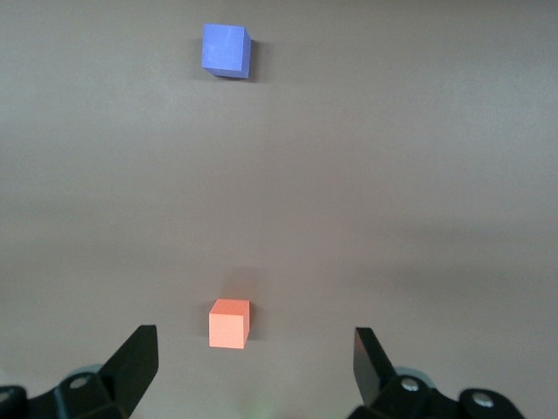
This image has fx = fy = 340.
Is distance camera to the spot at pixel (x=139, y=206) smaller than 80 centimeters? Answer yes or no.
yes
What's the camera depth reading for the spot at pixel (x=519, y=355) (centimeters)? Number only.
61.2
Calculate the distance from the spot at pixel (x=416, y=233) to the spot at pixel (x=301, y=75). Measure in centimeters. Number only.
32.8
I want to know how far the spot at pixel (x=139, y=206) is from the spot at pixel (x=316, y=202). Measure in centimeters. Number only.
31.5
